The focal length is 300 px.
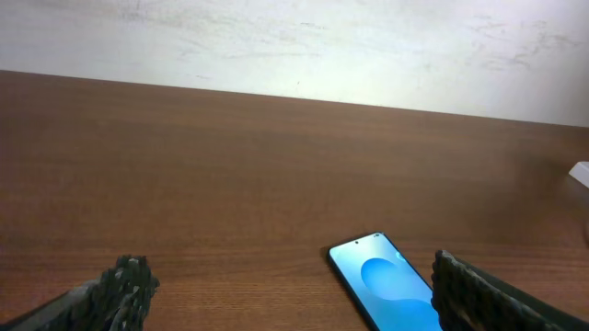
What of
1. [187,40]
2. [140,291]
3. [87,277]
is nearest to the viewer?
[140,291]

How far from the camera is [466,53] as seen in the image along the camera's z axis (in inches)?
24.03

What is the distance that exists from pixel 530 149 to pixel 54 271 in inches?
30.56

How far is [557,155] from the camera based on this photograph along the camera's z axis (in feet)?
1.95

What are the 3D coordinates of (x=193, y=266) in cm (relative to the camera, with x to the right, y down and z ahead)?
(-9.4, 9.3, 27.6)

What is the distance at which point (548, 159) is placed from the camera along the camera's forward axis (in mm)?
576

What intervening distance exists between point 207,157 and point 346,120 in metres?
0.28

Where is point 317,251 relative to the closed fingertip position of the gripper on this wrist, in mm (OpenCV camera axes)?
(24, 55, 216)

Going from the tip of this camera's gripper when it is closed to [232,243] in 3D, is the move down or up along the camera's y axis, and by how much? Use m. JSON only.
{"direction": "down", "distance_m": 0.045}

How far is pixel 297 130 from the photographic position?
0.52m

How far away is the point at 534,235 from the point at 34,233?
0.56 metres

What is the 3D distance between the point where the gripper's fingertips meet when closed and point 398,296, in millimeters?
221

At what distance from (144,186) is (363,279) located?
26.5 centimetres

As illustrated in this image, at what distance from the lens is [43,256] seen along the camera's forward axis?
0.852ft

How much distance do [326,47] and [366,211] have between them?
1.141ft

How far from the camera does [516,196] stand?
45.4cm

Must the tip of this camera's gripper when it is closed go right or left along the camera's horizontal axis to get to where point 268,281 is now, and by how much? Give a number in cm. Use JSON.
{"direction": "left", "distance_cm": 2.4}

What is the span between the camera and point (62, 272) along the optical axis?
25.1 cm

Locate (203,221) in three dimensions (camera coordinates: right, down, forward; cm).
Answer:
(-9.8, 6.0, 32.2)

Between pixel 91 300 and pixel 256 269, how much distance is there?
226 mm

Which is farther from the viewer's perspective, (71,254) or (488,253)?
(488,253)

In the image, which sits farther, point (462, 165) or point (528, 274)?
point (462, 165)

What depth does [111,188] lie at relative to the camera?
1.110 feet

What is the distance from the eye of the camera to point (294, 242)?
0.32 meters

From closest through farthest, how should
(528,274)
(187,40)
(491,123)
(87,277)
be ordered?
(87,277) → (528,274) → (187,40) → (491,123)

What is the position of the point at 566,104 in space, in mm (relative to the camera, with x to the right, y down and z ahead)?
(649, -148, 708)

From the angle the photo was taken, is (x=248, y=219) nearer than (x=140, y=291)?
No
